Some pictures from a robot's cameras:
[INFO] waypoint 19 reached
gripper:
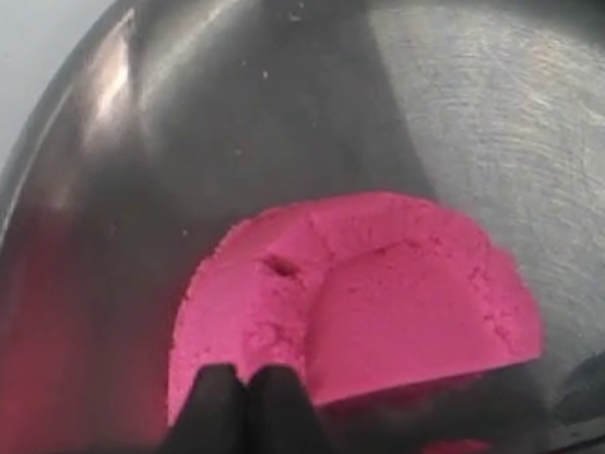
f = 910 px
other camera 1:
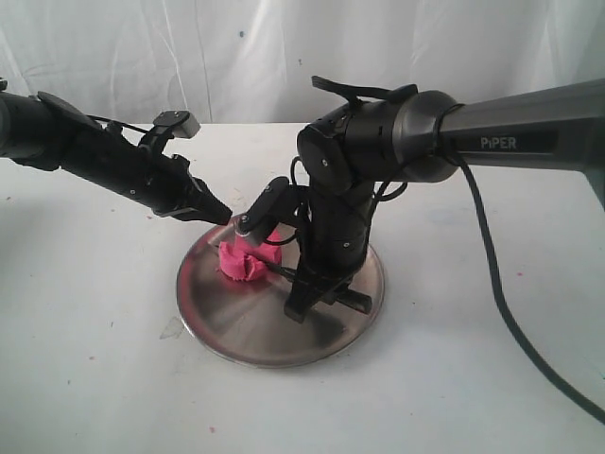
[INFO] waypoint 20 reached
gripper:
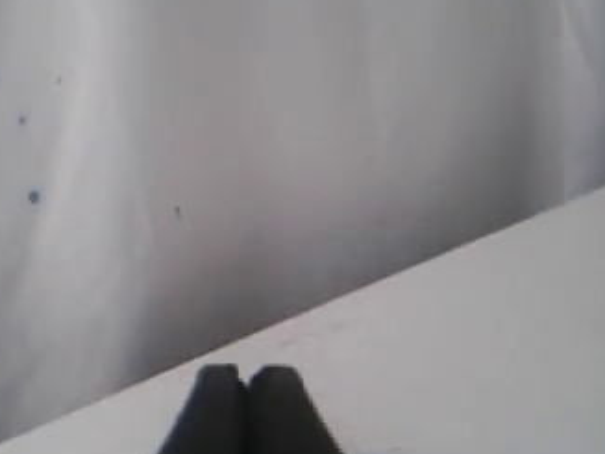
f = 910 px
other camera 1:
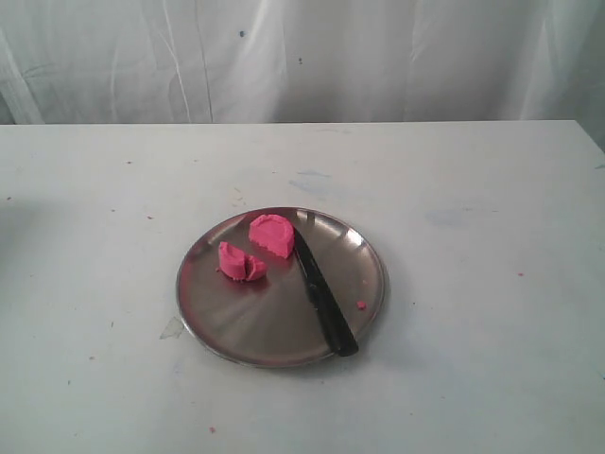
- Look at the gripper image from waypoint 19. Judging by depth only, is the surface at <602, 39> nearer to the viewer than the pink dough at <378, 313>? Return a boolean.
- False
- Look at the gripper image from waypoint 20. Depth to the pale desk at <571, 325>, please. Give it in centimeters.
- Somewhere near 78.4 cm.
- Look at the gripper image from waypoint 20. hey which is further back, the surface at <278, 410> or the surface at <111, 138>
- I'd go with the surface at <111, 138>.
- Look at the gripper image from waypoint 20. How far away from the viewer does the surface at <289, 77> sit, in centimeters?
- About 77.6 cm.
